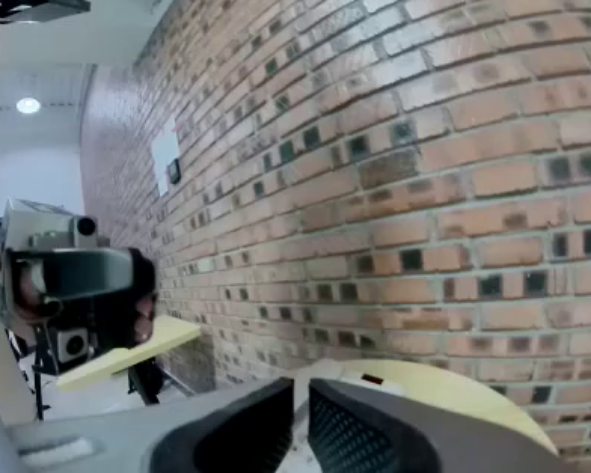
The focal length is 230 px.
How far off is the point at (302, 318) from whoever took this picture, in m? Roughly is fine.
Maybe 0.61 meters.
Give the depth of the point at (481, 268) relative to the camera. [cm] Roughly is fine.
33 centimeters or so.
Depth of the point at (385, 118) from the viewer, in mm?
Around 408 millimeters.
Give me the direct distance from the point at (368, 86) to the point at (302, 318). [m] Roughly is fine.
It comes to 0.58 meters.
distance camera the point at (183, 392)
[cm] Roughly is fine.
Roughly 149 centimeters from the viewpoint.
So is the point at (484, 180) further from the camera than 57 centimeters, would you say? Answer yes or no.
no
